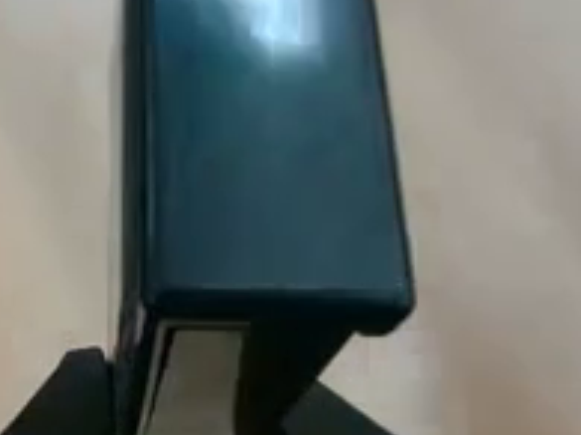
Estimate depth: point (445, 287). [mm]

Maybe 257 millimetres.

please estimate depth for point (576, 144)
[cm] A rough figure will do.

It's roughly 26 centimetres from the lens.

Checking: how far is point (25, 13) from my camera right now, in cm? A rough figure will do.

Its depth is about 31 centimetres.

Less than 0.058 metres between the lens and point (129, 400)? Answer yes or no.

no

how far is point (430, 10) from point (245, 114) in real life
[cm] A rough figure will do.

22 centimetres

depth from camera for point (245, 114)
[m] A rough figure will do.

The camera is 0.07 metres from point (245, 114).

